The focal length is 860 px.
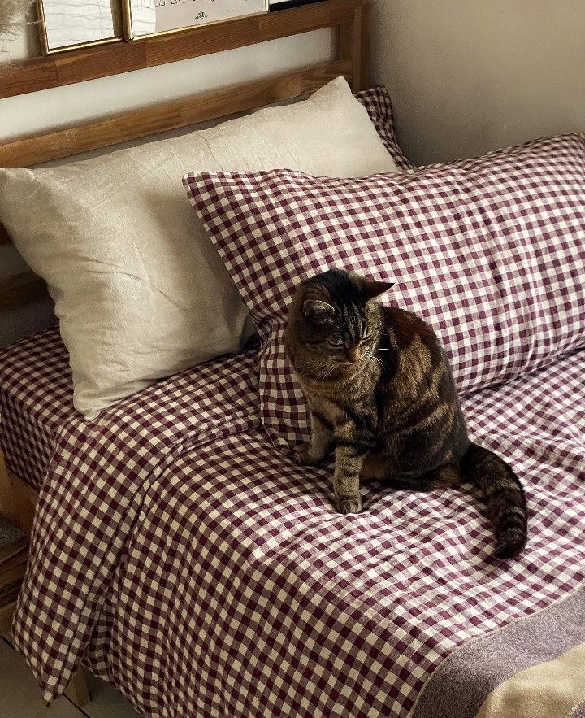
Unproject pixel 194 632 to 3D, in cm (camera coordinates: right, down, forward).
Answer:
(-15, 41, 130)

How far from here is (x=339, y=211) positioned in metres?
1.56

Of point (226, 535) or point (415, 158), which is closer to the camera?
point (226, 535)

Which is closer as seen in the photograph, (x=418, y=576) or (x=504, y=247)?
(x=418, y=576)

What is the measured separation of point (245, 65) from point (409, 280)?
0.81 meters

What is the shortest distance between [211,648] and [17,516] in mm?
600

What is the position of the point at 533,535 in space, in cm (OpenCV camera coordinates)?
(37, 27, 131)

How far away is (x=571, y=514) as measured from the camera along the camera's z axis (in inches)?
52.8

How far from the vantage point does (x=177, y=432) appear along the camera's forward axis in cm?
145

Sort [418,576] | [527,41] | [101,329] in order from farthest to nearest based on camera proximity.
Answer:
[527,41] > [101,329] > [418,576]

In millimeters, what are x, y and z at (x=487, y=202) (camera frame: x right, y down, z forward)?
(376, -300, 1661)

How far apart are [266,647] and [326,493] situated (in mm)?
281

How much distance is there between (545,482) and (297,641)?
1.68ft

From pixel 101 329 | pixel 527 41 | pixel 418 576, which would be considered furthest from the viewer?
pixel 527 41

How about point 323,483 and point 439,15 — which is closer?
point 323,483

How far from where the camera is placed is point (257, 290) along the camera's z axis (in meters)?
1.54

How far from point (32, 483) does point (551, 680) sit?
108 cm

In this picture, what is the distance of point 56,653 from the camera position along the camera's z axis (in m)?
1.45

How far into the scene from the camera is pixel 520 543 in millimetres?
1259

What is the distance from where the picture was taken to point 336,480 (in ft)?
4.51

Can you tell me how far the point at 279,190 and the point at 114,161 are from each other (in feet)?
1.05

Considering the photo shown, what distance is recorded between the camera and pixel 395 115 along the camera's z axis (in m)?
2.32

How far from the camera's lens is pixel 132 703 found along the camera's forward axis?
153cm
